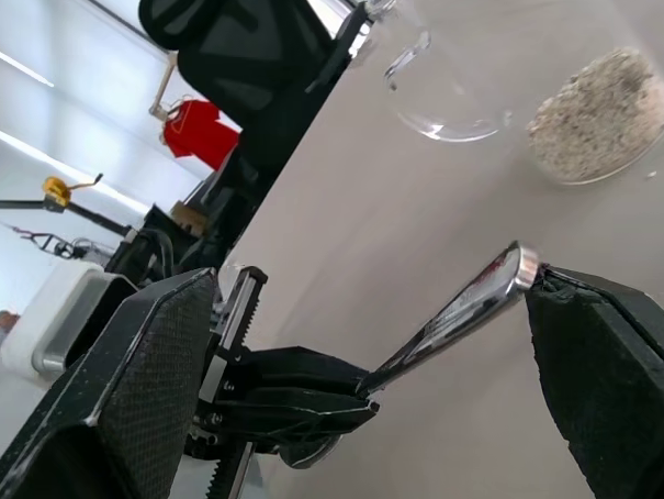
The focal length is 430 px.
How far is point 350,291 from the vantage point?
0.310m

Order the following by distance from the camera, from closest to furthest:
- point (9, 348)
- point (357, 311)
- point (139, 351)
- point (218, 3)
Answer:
1. point (139, 351)
2. point (9, 348)
3. point (357, 311)
4. point (218, 3)

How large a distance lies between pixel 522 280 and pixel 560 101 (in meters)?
0.138

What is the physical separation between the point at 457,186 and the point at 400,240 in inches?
2.02

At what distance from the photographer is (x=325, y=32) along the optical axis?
91.3 centimetres

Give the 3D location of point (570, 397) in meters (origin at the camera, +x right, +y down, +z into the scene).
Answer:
(0.043, 0.027, 0.079)

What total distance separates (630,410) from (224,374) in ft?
0.460

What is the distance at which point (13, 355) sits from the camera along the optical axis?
14.1cm

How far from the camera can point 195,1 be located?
3.164 feet

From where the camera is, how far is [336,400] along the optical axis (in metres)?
0.141

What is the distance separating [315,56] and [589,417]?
3.267 feet

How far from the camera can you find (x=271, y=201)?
59.1 centimetres

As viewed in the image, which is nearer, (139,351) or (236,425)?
(139,351)

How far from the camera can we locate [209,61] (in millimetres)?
1065

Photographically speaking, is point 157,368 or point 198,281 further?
point 198,281

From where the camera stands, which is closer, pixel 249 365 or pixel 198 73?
pixel 249 365

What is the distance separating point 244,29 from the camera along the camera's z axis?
0.996m

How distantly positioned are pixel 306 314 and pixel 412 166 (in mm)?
142

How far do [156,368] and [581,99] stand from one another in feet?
0.636

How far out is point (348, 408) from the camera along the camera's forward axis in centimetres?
13.8

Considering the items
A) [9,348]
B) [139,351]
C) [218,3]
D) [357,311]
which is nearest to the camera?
[139,351]

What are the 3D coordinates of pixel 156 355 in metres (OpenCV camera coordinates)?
(-0.027, 0.017, 0.067)

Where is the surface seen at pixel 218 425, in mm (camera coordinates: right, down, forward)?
(-43, 68, 165)
